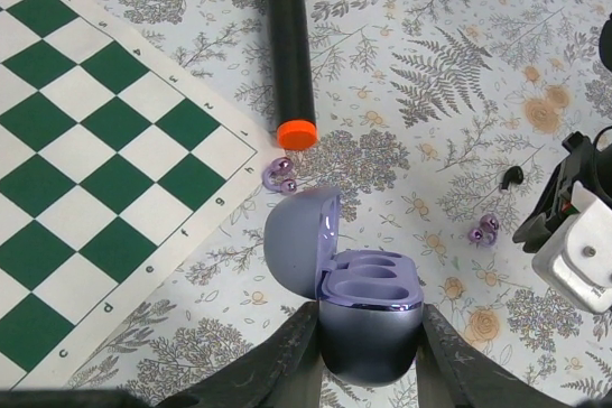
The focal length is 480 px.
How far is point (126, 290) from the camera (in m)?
0.33
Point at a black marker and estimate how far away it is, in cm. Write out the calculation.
Pixel: (283, 52)
Opposite edges: (273, 66), (309, 63)
Size in the image = √((309 − 273)² + (66 − 63)²) = 36 px
Actual size ≈ 3.0 cm
Distance = focal length × actual size ÷ size in the image = 480 × 3.0 ÷ 36 = 40.0 cm
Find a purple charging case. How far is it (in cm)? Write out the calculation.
Pixel: (361, 283)
Opposite edges: (298, 193), (405, 372)
Size in the image = √((405 − 298)² + (372 − 193)²) = 209 px
Actual size ≈ 5.3 cm
Distance = focal length × actual size ÷ size in the image = 480 × 5.3 ÷ 209 = 12.2 cm
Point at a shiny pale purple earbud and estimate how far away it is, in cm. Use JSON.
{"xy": [283, 165], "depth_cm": 39.4}
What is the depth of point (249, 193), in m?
0.38
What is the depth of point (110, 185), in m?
0.35
